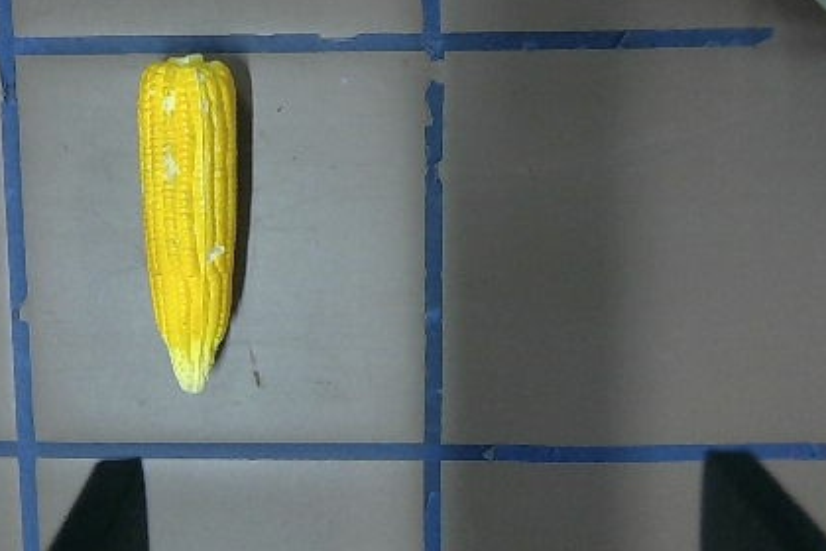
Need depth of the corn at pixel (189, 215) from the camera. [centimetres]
Roughly 47.2 centimetres.

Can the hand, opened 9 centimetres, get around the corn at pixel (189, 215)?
yes

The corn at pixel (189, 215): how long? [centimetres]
Around 18.2 centimetres, longest side.

